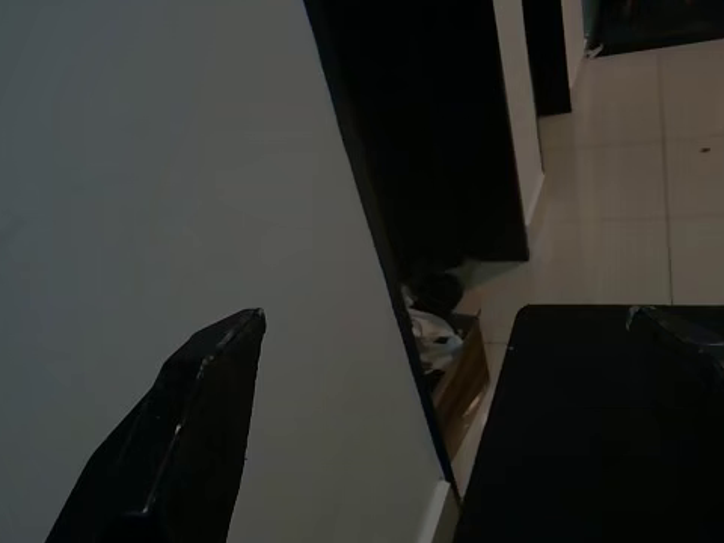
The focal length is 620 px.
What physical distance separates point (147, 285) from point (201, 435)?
376 mm

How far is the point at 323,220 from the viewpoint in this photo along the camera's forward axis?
25.83 inches

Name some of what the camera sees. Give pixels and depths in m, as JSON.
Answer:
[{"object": "white wall", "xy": [109, 181], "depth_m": 0.409}]

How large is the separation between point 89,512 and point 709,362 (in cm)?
7.9

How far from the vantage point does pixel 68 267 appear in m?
0.384

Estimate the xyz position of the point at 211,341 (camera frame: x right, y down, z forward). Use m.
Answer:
(-0.023, 0.011, 0.096)

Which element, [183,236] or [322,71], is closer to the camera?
[183,236]

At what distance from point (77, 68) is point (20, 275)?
0.130m

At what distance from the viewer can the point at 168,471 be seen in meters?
0.073

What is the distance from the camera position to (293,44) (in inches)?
23.48

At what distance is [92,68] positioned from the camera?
0.397 meters

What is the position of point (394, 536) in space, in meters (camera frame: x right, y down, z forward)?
(0.043, 0.349, 0.816)

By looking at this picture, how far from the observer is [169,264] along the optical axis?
455mm

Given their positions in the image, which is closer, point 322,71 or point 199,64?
point 199,64

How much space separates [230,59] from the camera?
514 mm

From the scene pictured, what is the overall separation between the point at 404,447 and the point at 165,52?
596mm

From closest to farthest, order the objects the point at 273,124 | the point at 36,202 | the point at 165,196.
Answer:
the point at 36,202
the point at 165,196
the point at 273,124

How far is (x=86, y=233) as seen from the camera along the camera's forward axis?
0.395m
